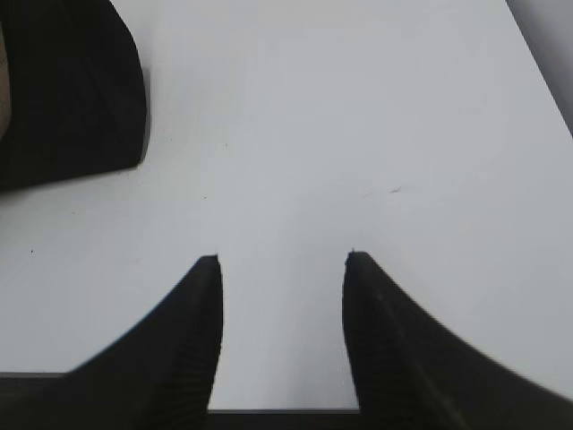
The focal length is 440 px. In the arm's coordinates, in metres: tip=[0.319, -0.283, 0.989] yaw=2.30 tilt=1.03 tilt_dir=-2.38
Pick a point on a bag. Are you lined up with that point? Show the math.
Bag: at (72, 90)
Spot straight below the gripper: (298, 415)
Offset right in the image ~ -0.175 m
Offset up in the image ~ 0.232 m
Image right, in the arm's axes = (cos(yaw), sin(yaw)) = (cos(2.30), sin(2.30)) = (-0.666, 0.746)
Image up, in the arm's axes = (-sin(yaw), cos(yaw)) = (-0.746, -0.666)
Move = offset right * image right + offset up * image up = -0.175 * (-0.666, 0.746) + 0.232 * (-0.746, -0.666) = (-0.057, -0.285) m
New position = tip + move = (0.319, -0.283) + (-0.057, -0.285) = (0.262, -0.568) m
Distance to move = sqrt((-0.057)**2 + (-0.285)**2) = 0.291 m
Lined up (within 0.02 m)? 0.291 >= 0.02, so no
